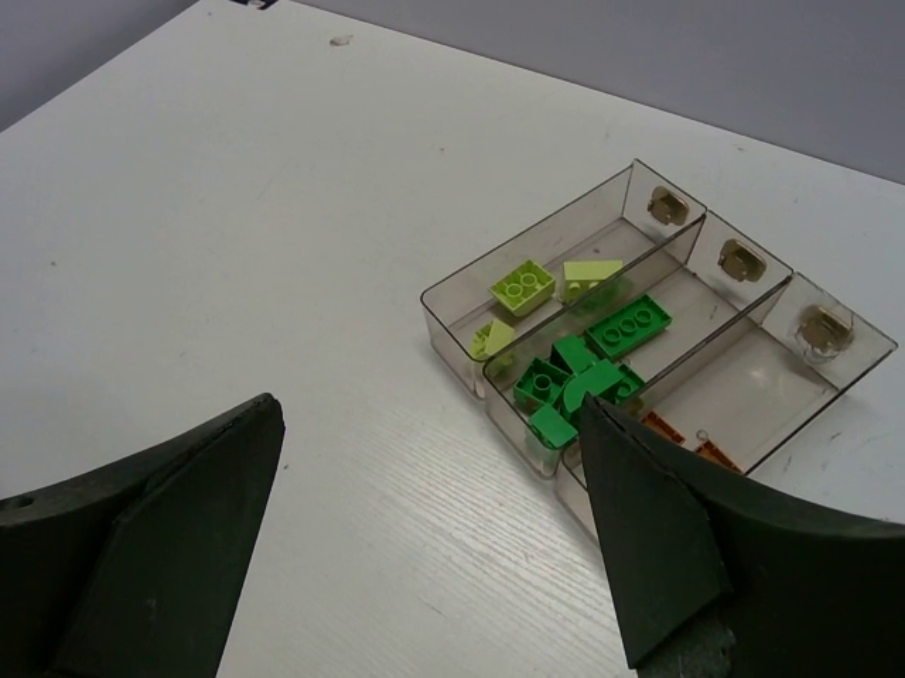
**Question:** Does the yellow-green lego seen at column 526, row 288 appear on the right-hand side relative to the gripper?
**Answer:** yes

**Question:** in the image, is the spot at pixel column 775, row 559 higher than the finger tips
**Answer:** no

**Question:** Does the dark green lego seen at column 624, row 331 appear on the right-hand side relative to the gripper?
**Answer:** yes

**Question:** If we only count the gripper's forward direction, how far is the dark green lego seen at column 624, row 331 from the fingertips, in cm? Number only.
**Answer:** 20.6

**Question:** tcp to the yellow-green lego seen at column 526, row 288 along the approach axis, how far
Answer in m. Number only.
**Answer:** 0.247

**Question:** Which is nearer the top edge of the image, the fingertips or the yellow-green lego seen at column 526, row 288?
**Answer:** the yellow-green lego seen at column 526, row 288

